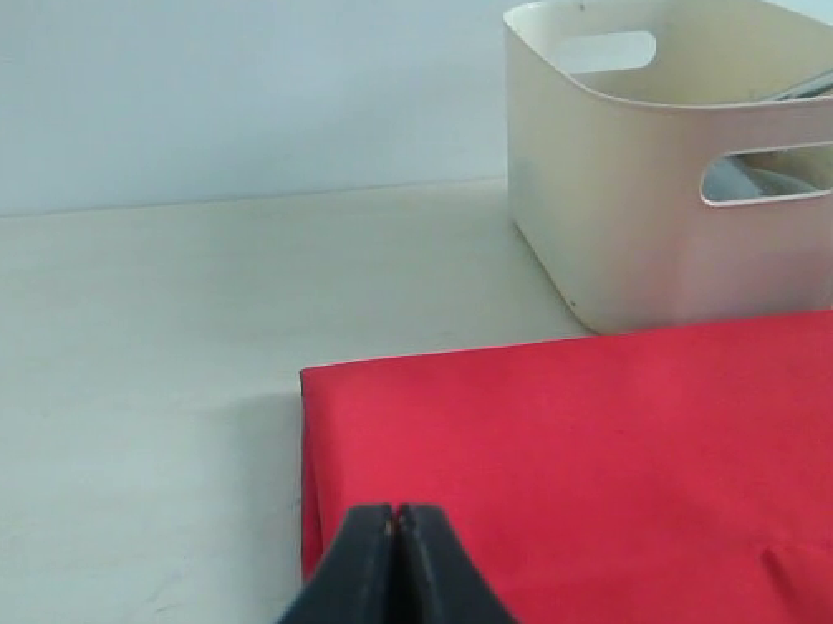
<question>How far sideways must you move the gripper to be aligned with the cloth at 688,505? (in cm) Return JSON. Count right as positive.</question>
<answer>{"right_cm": 12.6}</answer>
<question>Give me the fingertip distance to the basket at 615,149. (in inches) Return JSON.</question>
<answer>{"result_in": 13.2}</answer>
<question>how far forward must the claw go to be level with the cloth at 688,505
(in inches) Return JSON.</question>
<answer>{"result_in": 8.2}</answer>
